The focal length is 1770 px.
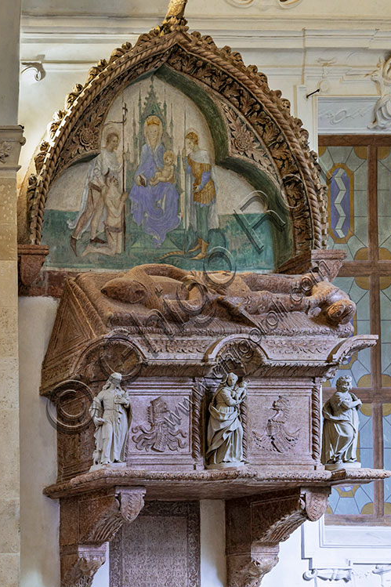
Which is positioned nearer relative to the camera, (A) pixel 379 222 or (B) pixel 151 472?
(B) pixel 151 472

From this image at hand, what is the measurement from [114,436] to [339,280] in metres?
3.49

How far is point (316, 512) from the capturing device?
34.6 feet

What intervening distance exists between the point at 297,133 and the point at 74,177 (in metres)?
1.47

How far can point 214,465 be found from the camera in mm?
10106

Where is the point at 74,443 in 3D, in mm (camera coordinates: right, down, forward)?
(-740, 912, 10784)

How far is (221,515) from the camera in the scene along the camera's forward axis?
38.0 feet

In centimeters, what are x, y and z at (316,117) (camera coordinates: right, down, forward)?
(86, -124, 1250)

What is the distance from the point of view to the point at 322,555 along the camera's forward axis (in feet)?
38.9

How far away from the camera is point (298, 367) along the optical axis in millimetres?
10471

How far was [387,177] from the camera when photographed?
13.1 metres

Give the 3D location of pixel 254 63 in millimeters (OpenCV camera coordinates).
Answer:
(413, -1618, 12416)

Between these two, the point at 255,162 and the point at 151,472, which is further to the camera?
the point at 255,162

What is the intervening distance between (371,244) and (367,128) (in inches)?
34.3

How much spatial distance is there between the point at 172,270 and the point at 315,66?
240cm

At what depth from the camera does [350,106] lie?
41.7ft

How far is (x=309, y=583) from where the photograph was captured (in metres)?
11.8

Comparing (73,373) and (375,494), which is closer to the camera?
(73,373)

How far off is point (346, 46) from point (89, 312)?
3.24m

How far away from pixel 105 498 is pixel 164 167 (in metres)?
2.56

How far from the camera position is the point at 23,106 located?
464 inches
